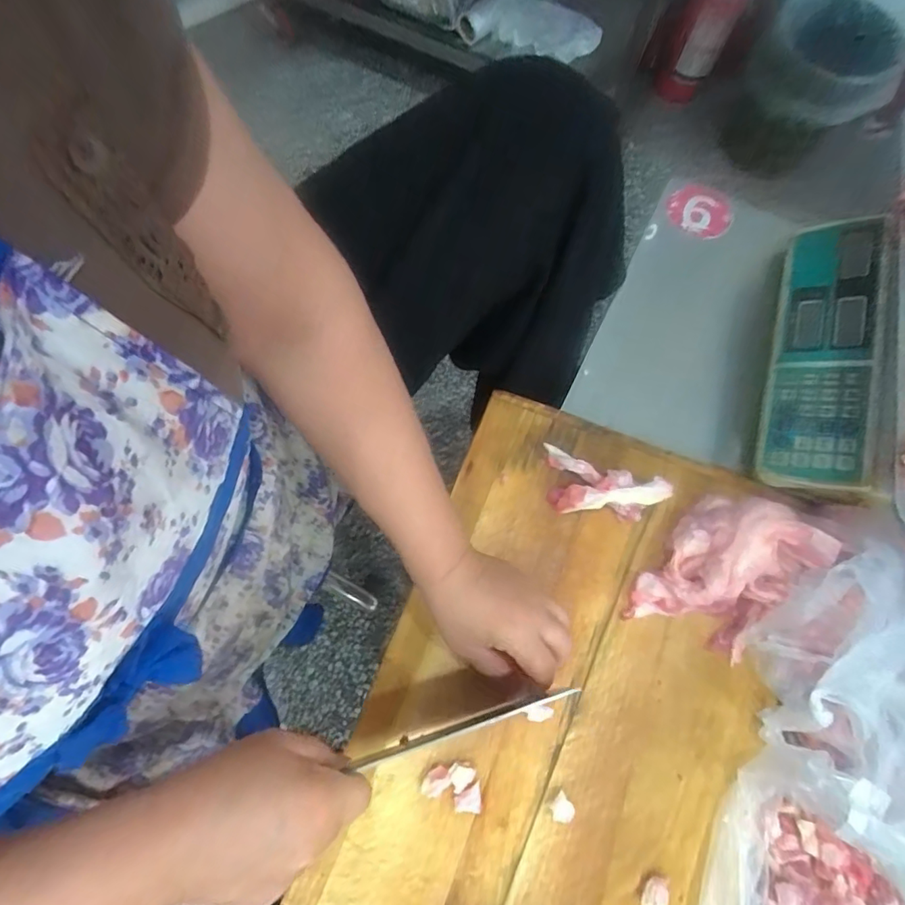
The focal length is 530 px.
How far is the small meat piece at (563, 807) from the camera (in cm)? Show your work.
Edges: (561, 789), (561, 824)
True size ~ 2.8 cm
Size in the image = 824 - 789 = 35 px
Distance from the camera = focal length * true size / size in the image = 530 * 2.8 / 35 = 42.4 cm
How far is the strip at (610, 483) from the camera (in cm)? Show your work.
Edges: (546, 458), (672, 495)
True size ~ 12.2 cm
Size in the image = sqrt((672 - 546)**2 + (495 - 458)**2) = 131 px
Distance from the camera = focal length * true size / size in the image = 530 * 12.2 / 131 = 49.4 cm
